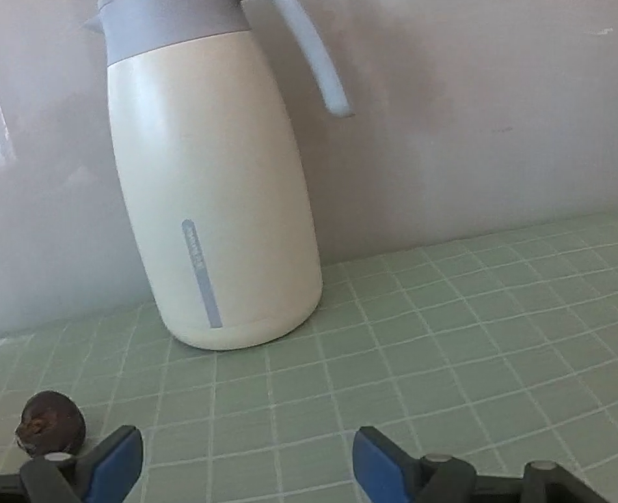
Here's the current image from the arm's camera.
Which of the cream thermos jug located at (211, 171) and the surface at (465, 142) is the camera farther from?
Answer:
surface at (465, 142)
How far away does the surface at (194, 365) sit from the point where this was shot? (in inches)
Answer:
13.4
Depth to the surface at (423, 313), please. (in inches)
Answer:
14.0
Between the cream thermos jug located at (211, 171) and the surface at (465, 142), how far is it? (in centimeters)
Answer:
26.7
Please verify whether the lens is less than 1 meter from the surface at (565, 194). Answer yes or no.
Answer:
Yes.
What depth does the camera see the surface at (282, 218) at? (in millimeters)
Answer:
331
